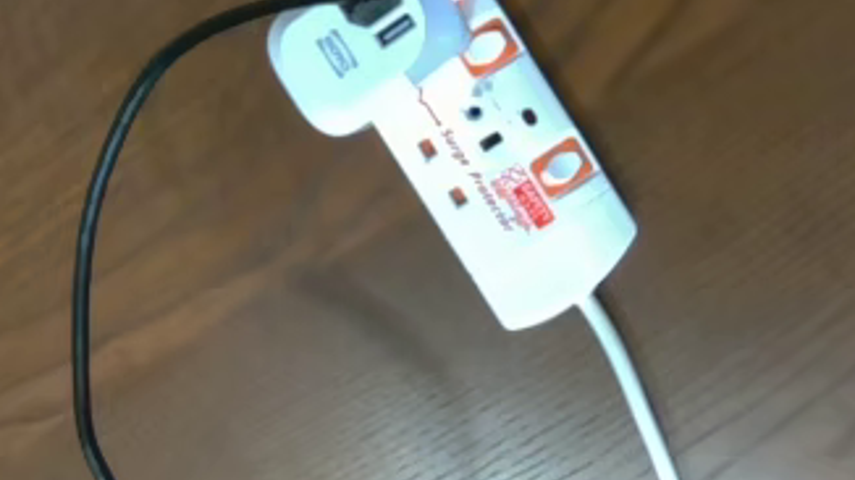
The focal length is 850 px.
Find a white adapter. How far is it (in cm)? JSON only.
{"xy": [413, 69], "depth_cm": 29.7}
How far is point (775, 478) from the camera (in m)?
0.36
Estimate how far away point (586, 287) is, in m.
0.33
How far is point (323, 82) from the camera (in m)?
0.30
